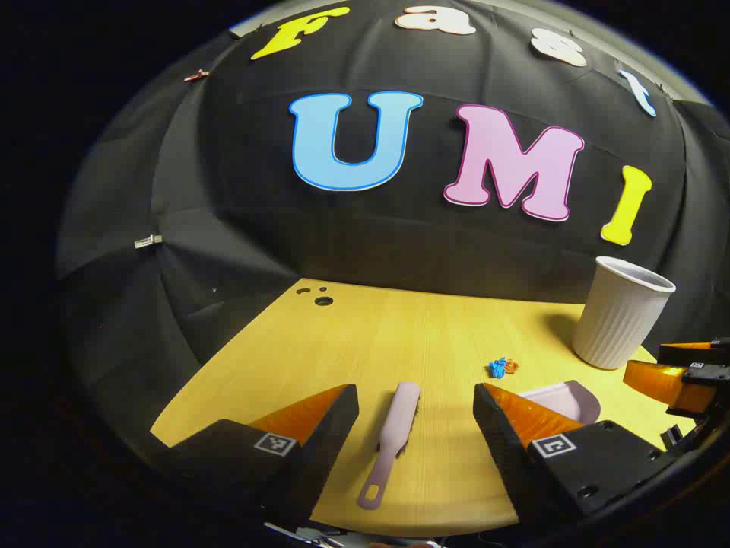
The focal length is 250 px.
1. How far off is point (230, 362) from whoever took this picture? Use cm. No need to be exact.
41 cm
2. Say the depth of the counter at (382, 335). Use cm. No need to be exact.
51 cm
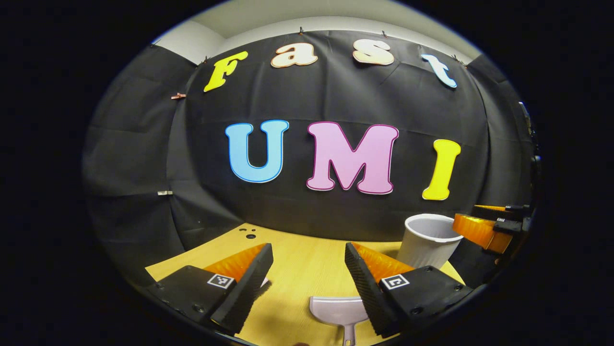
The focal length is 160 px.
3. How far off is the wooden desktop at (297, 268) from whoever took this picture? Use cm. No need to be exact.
47 cm
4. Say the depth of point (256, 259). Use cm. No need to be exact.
10 cm
